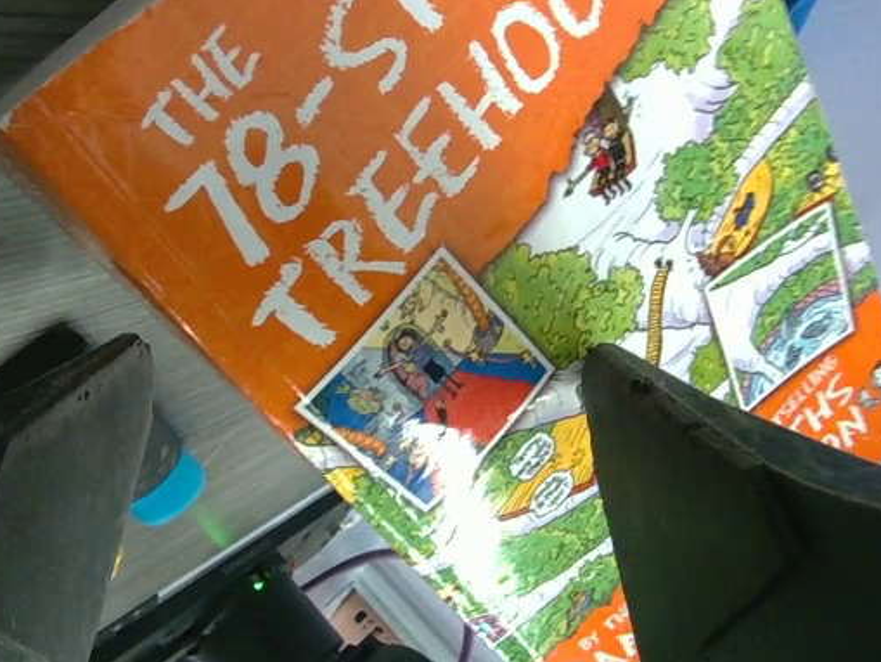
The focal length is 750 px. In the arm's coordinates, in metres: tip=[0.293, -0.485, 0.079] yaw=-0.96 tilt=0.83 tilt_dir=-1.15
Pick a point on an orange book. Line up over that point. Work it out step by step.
Orange book: pixel (430, 139)
Going straight down, the gripper lands at: (364, 356)
Offset right in the image ≈ 0.021 m
Offset up in the image ≈ 0.043 m
Image right, in the arm's axes = (cos(yaw), sin(yaw)) = (cos(-0.96), sin(-0.96)) = (0.574, -0.819)
Image up, in the arm's axes = (-sin(yaw), cos(yaw)) = (0.819, 0.574)
Move = offset right · image right + offset up · image up = 0.021 · (0.574, -0.819) + 0.043 · (0.819, 0.574) = (0.047, 0.007) m
New position = tip + move = (0.293, -0.485) + (0.047, 0.007) = (0.340, -0.478) m
Distance to move = √(0.047² + 0.007²) = 0.048 m
Lined up before the move (within 0.02 m)? 0.048 ≥ 0.02, so no
